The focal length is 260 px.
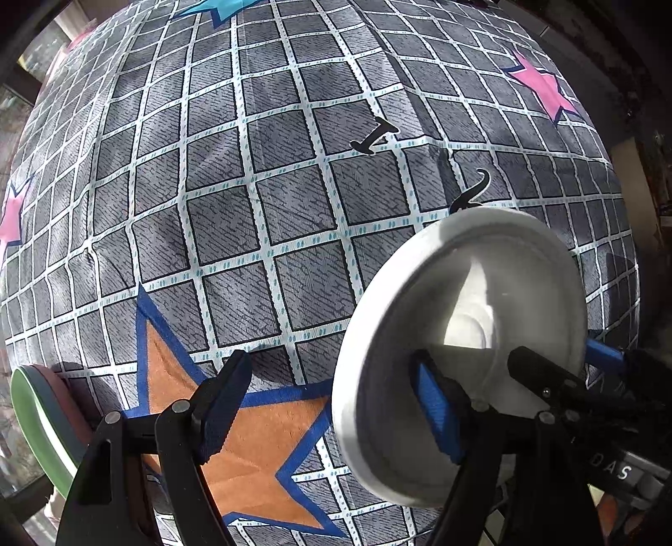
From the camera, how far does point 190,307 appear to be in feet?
0.40

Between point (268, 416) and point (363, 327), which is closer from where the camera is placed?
point (363, 327)

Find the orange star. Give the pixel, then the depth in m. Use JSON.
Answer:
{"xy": [261, 440], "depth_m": 0.121}

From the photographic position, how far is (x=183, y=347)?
0.393 ft

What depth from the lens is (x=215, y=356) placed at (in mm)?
121

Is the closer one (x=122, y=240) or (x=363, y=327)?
(x=363, y=327)

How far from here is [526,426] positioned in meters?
0.06

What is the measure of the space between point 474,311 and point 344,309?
7.4 cm

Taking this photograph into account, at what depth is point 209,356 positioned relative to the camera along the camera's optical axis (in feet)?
0.40

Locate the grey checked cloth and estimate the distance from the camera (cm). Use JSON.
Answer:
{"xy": [251, 209], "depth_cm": 12.5}

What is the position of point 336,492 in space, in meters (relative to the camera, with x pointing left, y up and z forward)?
(-0.004, -0.128, 0.122)

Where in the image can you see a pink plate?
[63, 403]

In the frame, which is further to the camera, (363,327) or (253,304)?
(253,304)

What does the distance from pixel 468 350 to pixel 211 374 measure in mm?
144

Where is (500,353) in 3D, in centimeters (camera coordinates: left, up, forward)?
(-10.4, -4.1, 12.9)

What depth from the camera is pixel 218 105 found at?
0.12 m

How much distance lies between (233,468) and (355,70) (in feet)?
0.87

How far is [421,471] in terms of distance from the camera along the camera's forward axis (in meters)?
0.10

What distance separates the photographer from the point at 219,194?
12.3 centimetres

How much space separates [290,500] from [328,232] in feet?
0.54
